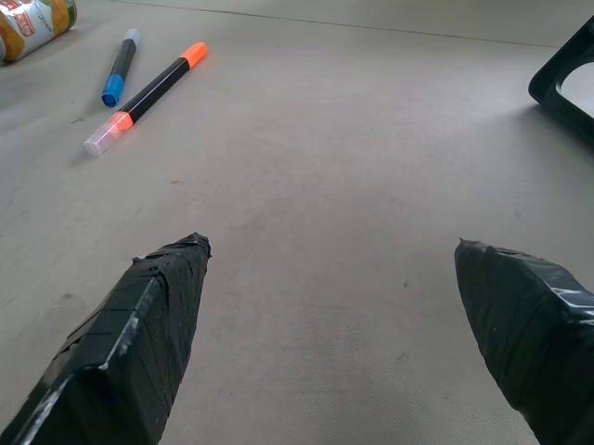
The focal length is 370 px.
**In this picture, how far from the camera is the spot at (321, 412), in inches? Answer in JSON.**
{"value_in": 4}

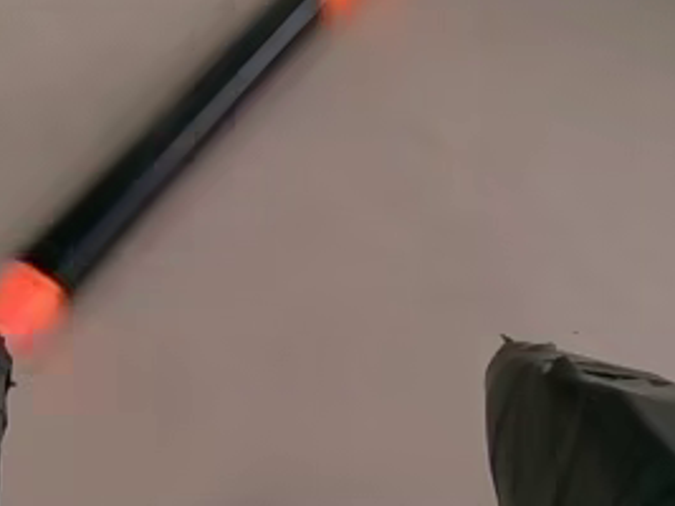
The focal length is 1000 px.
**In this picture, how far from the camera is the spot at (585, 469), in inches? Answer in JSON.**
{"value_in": 3}

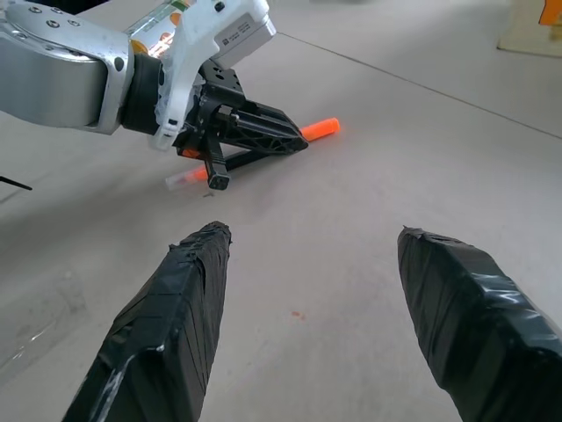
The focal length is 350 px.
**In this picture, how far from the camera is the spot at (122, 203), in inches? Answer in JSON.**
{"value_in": 11}

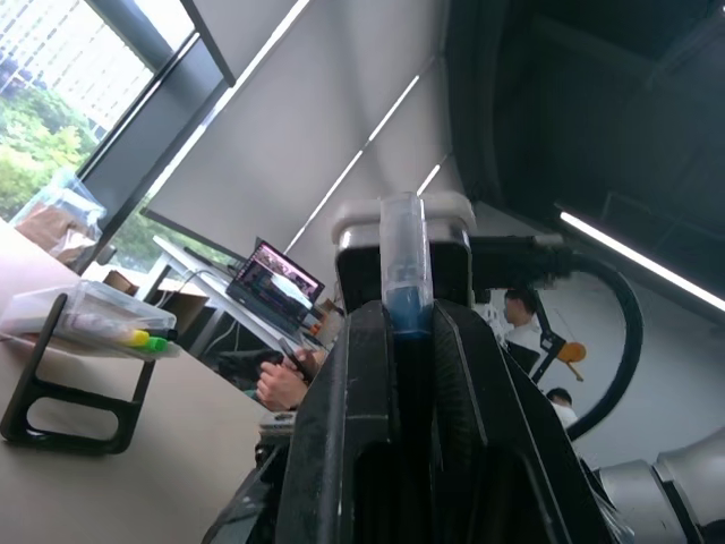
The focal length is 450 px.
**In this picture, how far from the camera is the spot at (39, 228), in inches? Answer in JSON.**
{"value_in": 48}

